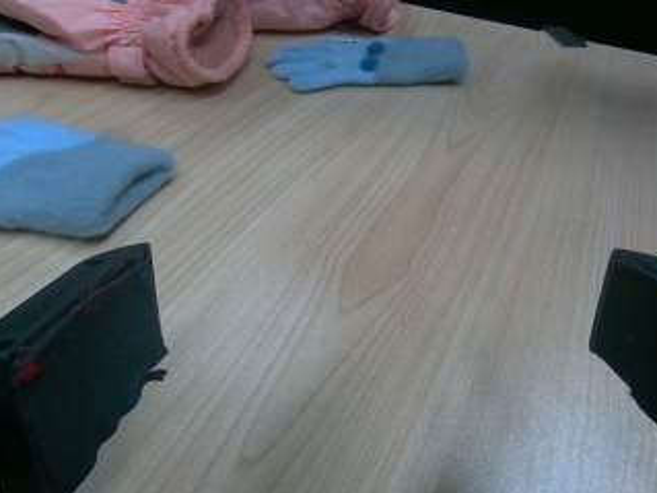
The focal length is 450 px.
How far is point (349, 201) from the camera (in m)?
0.202
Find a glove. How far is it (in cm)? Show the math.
Location: (392, 60)
Edge pixels: (273, 67), (464, 54)
Apparent size = √((464 − 273)² + (67 − 54)²) = 191 px
Physical size ≈ 12.6 cm
Distance from the camera = focal length × physical size ÷ apparent size = 450 × 12.6 ÷ 191 = 29.7 cm
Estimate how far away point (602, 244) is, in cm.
19.1
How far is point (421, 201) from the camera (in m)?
0.205
